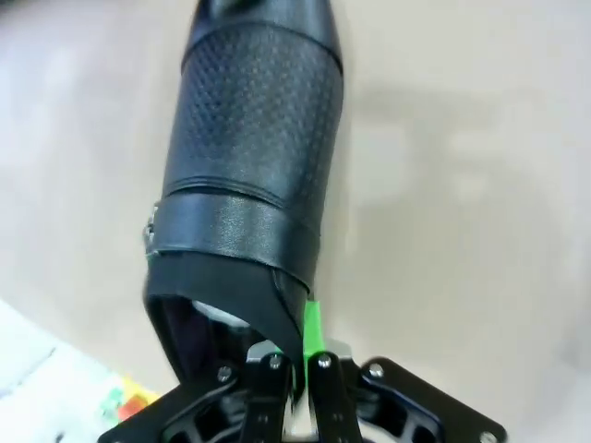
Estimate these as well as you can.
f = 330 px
the surface at (250, 267) z distance from camera (cm)	11
the surface at (119, 115) camera range (cm)	21
the surface at (513, 163) ↔ the surface at (250, 267) distance (cm)	15
foreground pick, the surface at (462, 181) vs the surface at (173, 273)	surface at (173, 273)
measured distance the surface at (173, 273) to the surface at (462, 181) (cm)	15
camera depth of the surface at (513, 163) (cm)	16
camera range to the surface at (414, 372) (cm)	21
